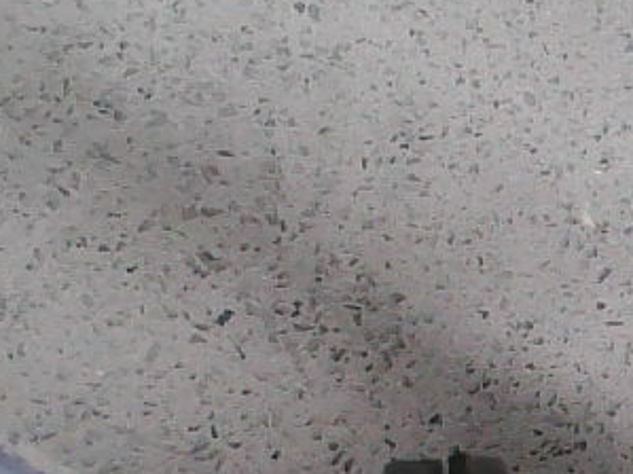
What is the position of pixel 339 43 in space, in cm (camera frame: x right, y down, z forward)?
(0.6, -4.6, 24.9)

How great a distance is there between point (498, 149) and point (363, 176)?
3.2 centimetres

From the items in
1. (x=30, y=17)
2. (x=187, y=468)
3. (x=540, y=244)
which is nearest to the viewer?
(x=187, y=468)

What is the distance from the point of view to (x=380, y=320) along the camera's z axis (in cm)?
21.8

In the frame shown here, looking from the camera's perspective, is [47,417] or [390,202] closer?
[47,417]

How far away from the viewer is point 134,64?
9.64 inches

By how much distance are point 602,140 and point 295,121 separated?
71mm

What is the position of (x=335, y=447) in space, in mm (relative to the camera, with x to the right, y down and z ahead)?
(4, 42, 205)

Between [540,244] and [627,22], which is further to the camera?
[627,22]

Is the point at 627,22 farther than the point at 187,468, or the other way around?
the point at 627,22

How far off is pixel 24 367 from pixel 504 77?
0.125 metres

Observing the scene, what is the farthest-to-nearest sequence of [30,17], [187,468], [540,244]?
[30,17] → [540,244] → [187,468]

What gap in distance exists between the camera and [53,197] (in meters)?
0.229

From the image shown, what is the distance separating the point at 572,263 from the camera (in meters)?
0.224

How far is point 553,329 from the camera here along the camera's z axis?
21.7 cm

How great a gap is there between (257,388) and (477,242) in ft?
0.189

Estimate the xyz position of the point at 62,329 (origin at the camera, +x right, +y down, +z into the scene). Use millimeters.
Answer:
(-50, 19, 216)

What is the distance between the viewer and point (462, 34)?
0.252 m

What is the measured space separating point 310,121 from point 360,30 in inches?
1.12

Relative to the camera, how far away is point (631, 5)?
25.8cm

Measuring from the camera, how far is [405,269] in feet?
0.731

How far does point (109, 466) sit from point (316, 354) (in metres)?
0.045

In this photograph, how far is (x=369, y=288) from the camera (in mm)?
221
